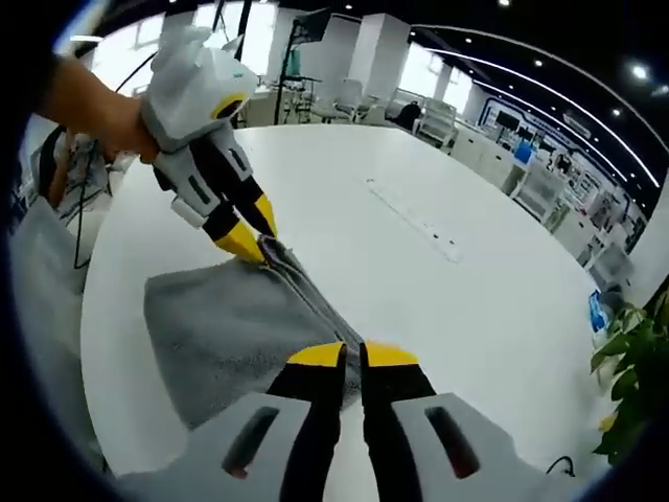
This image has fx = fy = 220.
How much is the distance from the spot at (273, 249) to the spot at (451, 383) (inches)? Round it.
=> 10
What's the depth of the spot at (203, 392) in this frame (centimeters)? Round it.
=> 12
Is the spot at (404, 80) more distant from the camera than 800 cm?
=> no
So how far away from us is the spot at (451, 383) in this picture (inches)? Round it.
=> 7
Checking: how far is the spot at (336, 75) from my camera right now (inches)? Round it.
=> 155
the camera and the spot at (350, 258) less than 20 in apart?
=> yes
